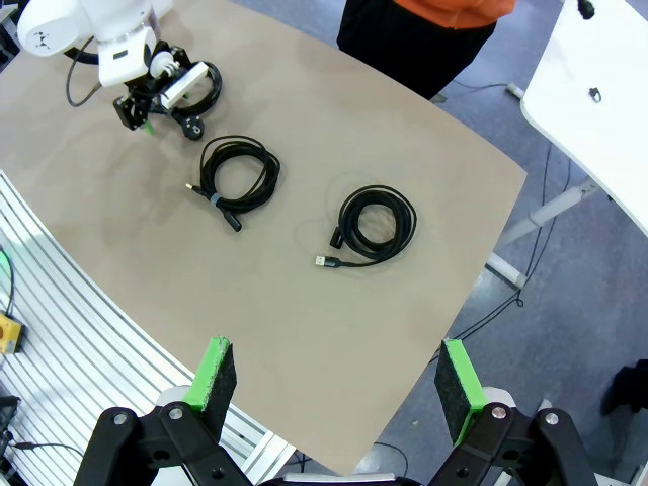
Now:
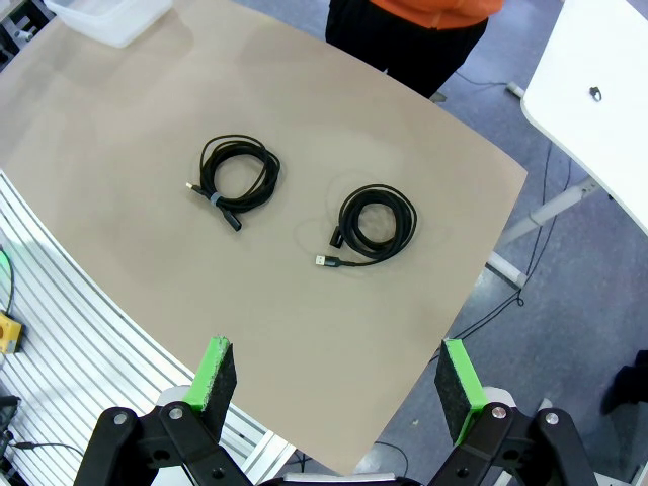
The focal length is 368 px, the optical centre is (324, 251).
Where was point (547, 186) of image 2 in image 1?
[546, 187]
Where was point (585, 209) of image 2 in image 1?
[585, 209]
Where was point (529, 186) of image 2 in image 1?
[528, 187]
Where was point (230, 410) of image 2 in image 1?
[230, 410]
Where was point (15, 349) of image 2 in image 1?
[15, 350]
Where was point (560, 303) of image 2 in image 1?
[560, 303]
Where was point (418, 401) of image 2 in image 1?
[418, 401]
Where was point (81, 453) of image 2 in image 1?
[81, 453]
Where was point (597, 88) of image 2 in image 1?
[597, 89]
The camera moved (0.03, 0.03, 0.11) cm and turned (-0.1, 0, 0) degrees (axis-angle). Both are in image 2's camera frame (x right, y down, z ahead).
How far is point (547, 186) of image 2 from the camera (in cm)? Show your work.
In image 1: (546, 187)
Lens distortion: too large to triangulate
Estimated depth ≈ 158.0 cm
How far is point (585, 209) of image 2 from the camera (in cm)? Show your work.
In image 1: (585, 209)
Lens distortion: too large to triangulate
Estimated depth ≈ 157.4 cm
